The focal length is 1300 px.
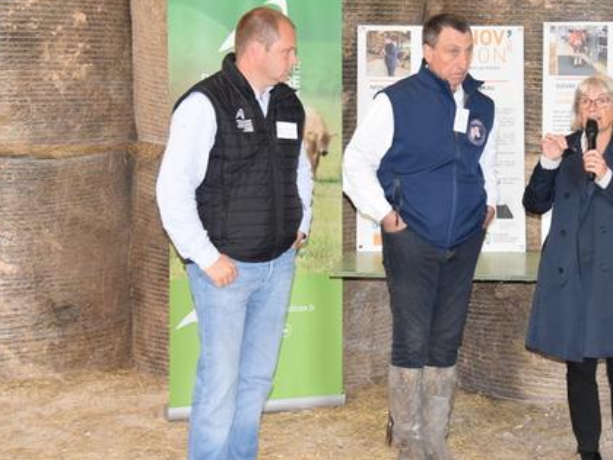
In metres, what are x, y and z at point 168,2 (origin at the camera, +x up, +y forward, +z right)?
(0.89, 5.12, -0.54)

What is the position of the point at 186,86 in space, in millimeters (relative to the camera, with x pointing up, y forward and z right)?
(568, 5191, -477)

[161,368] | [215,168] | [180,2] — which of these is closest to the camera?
[215,168]

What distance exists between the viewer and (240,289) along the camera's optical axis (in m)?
4.01

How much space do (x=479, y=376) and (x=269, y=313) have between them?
1.87 meters

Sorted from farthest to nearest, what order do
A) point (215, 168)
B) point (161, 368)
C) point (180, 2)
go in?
1. point (161, 368)
2. point (180, 2)
3. point (215, 168)

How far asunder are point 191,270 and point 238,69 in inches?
25.1

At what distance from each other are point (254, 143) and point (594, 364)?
4.82 feet

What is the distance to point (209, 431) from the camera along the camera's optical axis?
4.08m

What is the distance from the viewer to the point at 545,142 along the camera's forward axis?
441 cm

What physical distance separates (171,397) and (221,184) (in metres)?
1.70

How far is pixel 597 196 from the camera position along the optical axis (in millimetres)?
4392

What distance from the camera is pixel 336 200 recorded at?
17.8 ft

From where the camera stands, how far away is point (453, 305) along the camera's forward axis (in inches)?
181

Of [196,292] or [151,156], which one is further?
[151,156]

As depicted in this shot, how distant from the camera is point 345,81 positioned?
5.68m

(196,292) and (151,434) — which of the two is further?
(151,434)

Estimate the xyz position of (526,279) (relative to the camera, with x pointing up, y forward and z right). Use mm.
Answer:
(-186, 4821, 818)

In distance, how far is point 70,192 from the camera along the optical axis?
6.07 metres

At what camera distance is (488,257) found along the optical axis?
209 inches

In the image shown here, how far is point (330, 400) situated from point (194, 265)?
1.75m

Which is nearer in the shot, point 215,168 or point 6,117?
point 215,168

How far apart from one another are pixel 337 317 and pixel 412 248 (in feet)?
3.73
